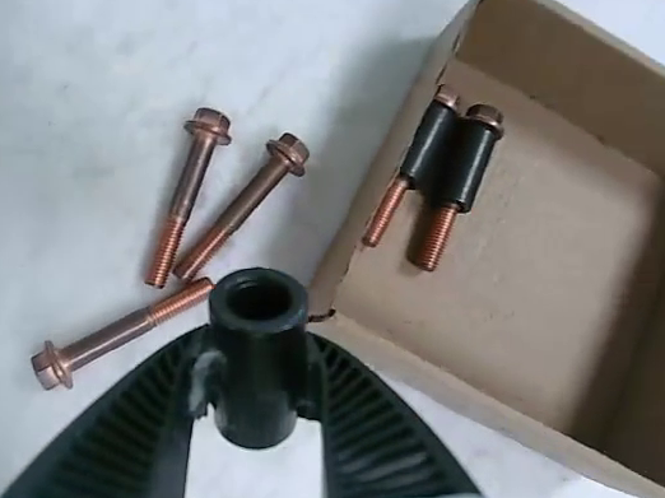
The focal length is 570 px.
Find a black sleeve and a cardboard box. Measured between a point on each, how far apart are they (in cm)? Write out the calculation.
Black sleeve: pixel (259, 390), depth ≈ 11.9 cm
Cardboard box: pixel (564, 306), depth ≈ 26.6 cm
Gap in the image plane ≈ 13.9 cm
Depth gap = 26.6 - 11.9 = 14.7 cm
Straight-line distance = sqrt(gap in the image plane^2 + depth gap^2) = sqrt(13.9^2 + 14.7^2) = 20.2 cm
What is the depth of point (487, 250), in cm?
26.4
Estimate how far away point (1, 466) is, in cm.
22.8
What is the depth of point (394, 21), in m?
0.27
